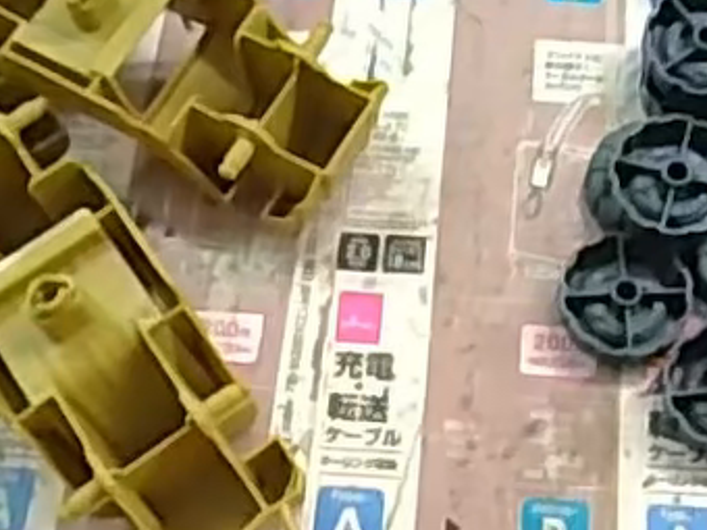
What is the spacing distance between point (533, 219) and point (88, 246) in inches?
5.36

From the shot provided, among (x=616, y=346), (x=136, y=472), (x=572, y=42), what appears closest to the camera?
(x=136, y=472)

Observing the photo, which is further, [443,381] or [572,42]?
[572,42]

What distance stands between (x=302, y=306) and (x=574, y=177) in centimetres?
9.6

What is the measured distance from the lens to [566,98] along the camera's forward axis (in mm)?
415

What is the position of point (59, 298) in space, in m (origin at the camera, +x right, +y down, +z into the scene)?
(-0.077, 0.009, 0.341)

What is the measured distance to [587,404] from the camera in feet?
1.228

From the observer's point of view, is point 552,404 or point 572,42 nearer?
point 552,404

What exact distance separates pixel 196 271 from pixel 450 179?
0.086 metres

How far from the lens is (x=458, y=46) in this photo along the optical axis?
0.426 m

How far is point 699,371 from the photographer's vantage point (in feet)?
1.202

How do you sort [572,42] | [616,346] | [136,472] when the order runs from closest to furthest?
[136,472] < [616,346] < [572,42]

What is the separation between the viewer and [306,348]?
389mm

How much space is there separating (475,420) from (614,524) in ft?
0.167

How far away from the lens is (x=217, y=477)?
33.7cm

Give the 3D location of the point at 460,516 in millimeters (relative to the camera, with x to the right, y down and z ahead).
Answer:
(31, 73, 365)

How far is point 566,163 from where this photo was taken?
405 mm

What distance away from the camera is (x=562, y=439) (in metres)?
0.371

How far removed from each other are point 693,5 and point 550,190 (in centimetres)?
7.5

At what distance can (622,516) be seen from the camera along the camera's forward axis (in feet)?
1.182

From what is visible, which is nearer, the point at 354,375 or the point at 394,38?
the point at 354,375

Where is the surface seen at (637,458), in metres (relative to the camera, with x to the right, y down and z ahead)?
(0.084, 0.057, 0.367)

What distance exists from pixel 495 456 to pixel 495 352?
32 millimetres
